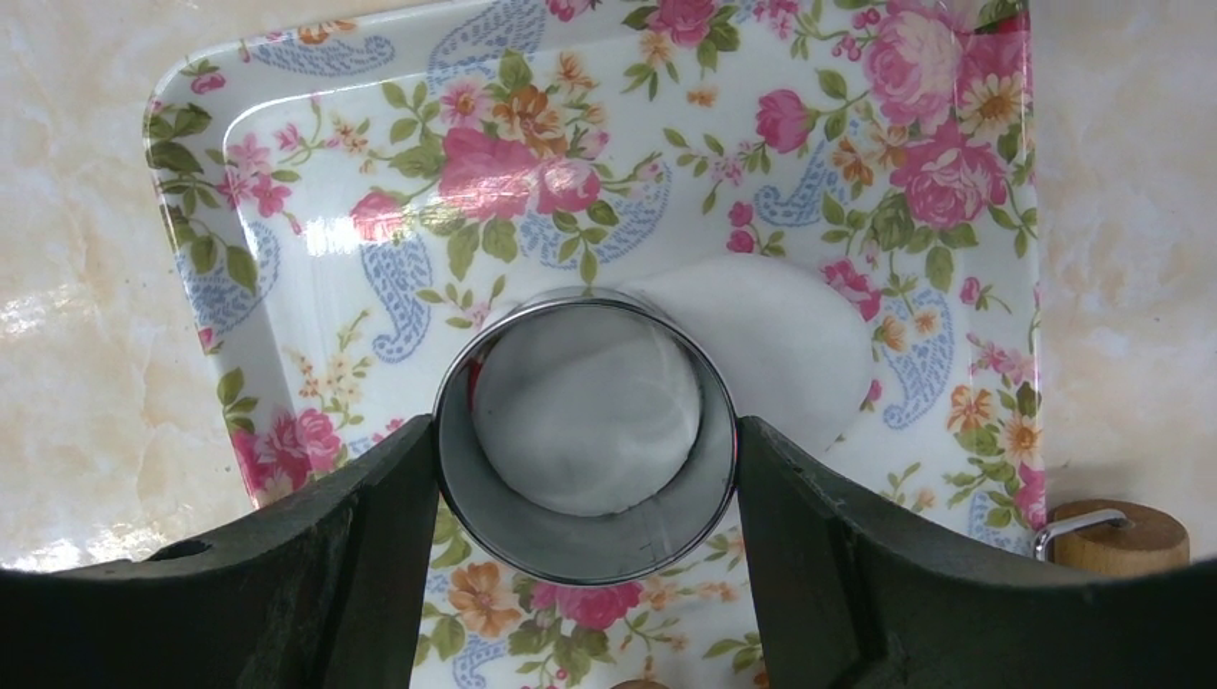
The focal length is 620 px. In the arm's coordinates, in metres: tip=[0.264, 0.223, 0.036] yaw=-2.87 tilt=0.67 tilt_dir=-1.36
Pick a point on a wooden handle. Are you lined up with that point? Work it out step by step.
Wooden handle: pixel (1138, 549)
Where the gripper would land if it went straight down: (589, 406)
Error right in the image ~ 0.145 m
Error up in the image ~ -0.033 m
Image right, in the arm's axes = (cos(yaw), sin(yaw)) = (cos(-2.87), sin(-2.87)) = (-0.963, -0.268)
Image up, in the arm's axes = (-sin(yaw), cos(yaw)) = (0.268, -0.963)
Move = error right * image right + error up * image up = 0.145 * (-0.963, -0.268) + (-0.033) * (0.268, -0.963) = (-0.148, -0.007) m
Goal = tip + move = (0.264, 0.223) + (-0.148, -0.007) = (0.116, 0.216) m
Length of the move = sqrt((-0.148)**2 + (-0.007)**2) = 0.148 m
Lined up (within 0.02 m)? 0.148 >= 0.02, so no
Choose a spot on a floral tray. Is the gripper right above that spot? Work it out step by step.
Floral tray: pixel (432, 161)
Where the gripper would land if it went straight down: (589, 406)
Error right in the image ~ -0.041 m
Error up in the image ~ 0.065 m
Image right, in the arm's axes = (cos(yaw), sin(yaw)) = (cos(-2.87), sin(-2.87)) = (-0.963, -0.268)
Image up, in the arm's axes = (-sin(yaw), cos(yaw)) = (0.268, -0.963)
Move = error right * image right + error up * image up = -0.041 * (-0.963, -0.268) + 0.065 * (0.268, -0.963) = (0.057, -0.052) m
Goal = tip + move = (0.264, 0.223) + (0.057, -0.052) = (0.321, 0.171) m
Length of the move = sqrt(0.057**2 + (-0.052)**2) = 0.077 m
Lined up (within 0.02 m)? 0.077 >= 0.02, so no
